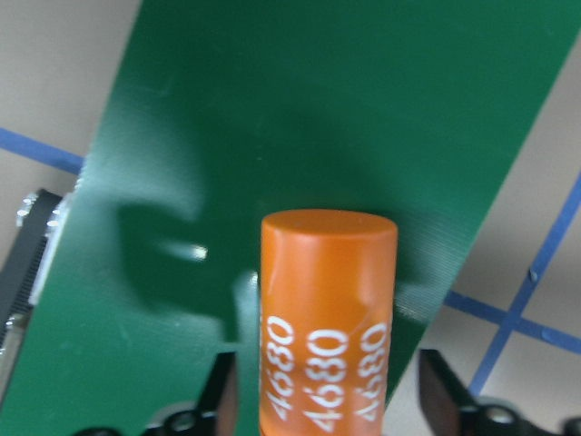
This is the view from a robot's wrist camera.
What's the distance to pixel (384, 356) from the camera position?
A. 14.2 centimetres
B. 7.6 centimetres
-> A
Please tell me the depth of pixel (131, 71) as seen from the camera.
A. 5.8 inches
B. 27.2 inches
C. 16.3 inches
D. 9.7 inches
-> A
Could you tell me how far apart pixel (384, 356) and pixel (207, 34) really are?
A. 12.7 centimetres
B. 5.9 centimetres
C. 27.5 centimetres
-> A
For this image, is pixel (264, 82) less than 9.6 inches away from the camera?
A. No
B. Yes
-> B
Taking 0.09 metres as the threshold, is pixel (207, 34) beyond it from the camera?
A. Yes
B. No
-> A
